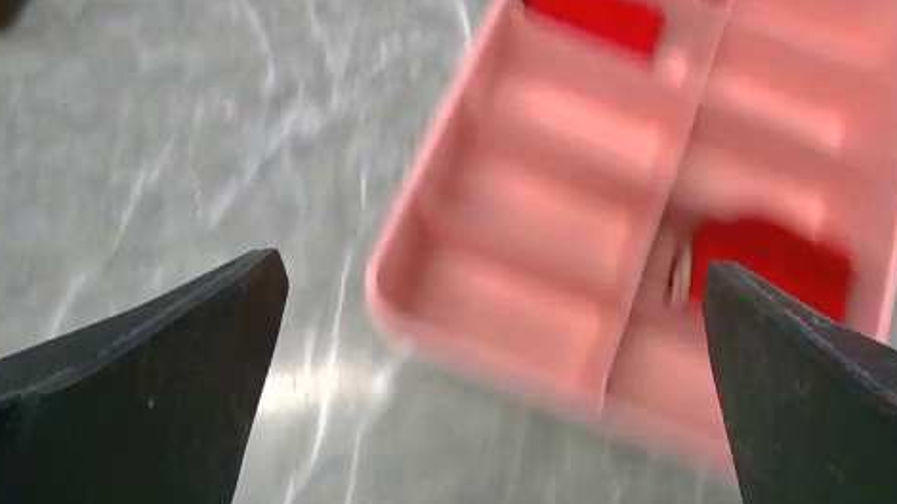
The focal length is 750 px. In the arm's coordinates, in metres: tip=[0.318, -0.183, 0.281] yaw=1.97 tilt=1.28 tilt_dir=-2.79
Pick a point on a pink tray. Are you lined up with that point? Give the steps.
Pink tray: at (573, 155)
Going straight down, the gripper lands at: (429, 410)
Gap right in the image ≈ 0.063 m
Gap up in the image ≈ 0.122 m
Image right, in the arm's axes = (cos(yaw), sin(yaw)) = (cos(1.97), sin(1.97)) = (-0.389, 0.921)
Image up, in the arm's axes = (-sin(yaw), cos(yaw)) = (-0.921, -0.389)
Move = gap right × image right + gap up × image up = 0.063 × (-0.389, 0.921) + 0.122 × (-0.921, -0.389) = (-0.137, 0.011) m
New position = tip + move = (0.318, -0.183) + (-0.137, 0.011) = (0.181, -0.172) m
Distance to move = √((-0.137)² + 0.011²) = 0.137 m
Lined up (within 0.02 m)? 0.137 ≥ 0.02, so no
